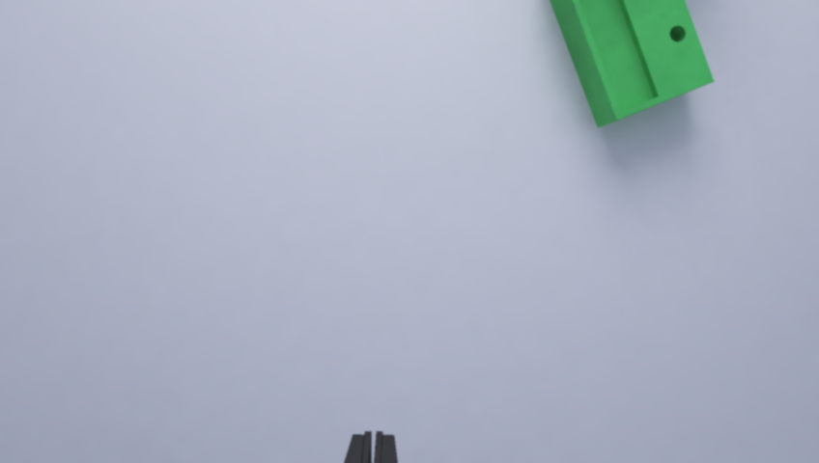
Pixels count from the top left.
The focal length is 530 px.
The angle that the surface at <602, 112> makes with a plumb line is 0°.
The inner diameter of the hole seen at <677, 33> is 1.3 centimetres.
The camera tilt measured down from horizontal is 86°.
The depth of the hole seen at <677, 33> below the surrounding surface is 1.5 centimetres.
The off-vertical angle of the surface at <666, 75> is 90°.
